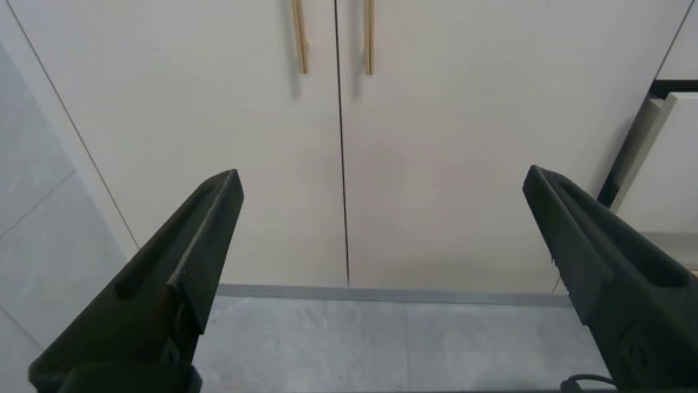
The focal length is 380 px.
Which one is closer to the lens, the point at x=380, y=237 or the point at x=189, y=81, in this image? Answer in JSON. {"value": "point at x=189, y=81"}
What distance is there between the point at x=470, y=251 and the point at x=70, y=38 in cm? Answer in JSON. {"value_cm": 68.0}
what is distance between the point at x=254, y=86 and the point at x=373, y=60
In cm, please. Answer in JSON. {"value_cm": 16.7}
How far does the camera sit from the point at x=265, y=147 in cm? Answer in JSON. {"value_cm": 57.7}
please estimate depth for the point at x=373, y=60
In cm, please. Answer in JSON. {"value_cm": 45.8}
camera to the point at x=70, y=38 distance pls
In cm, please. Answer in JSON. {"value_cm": 49.4}
